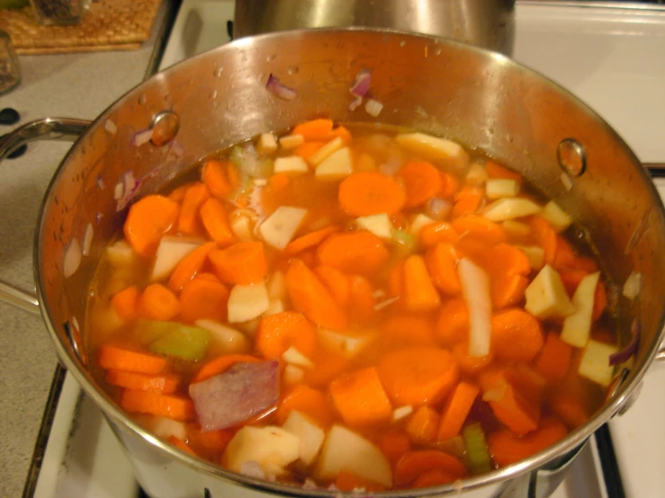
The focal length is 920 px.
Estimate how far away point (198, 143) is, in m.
0.47
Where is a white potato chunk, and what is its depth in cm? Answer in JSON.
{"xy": [352, 457], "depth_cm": 34.0}
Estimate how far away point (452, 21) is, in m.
0.45
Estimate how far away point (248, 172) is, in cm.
46.4
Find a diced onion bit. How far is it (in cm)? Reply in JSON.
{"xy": [629, 345], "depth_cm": 36.8}
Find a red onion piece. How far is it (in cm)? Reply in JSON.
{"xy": [235, 395], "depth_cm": 35.4}
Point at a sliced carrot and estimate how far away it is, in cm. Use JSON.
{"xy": [417, 375], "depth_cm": 36.6}
